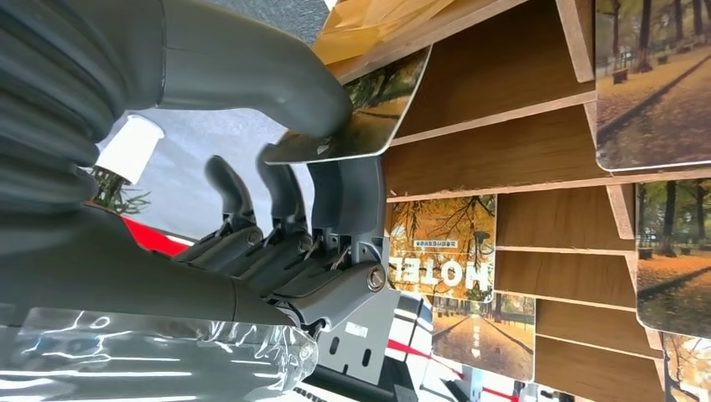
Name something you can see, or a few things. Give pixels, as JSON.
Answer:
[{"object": "hotel card", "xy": [361, 117]}]

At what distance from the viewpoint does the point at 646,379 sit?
0.16m
